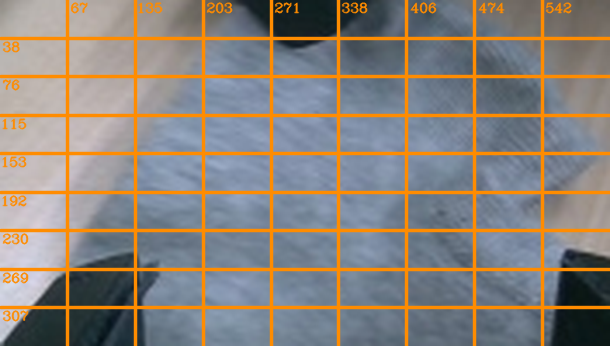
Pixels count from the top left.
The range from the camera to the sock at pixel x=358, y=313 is 12 centimeters.
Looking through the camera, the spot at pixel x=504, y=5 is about 18 centimeters away.
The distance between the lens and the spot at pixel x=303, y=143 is 14 centimeters.
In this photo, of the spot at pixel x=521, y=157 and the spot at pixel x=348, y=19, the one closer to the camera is the spot at pixel x=348, y=19.
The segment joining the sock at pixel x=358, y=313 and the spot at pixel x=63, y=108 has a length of 6 centimeters.
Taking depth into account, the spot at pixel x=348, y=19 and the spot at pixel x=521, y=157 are 5 centimeters apart.
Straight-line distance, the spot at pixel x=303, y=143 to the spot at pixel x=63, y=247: 5 centimeters.
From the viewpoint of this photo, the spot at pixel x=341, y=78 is 15 centimeters away.
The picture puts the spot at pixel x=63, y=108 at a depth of 13 centimeters.
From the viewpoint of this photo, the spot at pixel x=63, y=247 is 12 centimeters away.
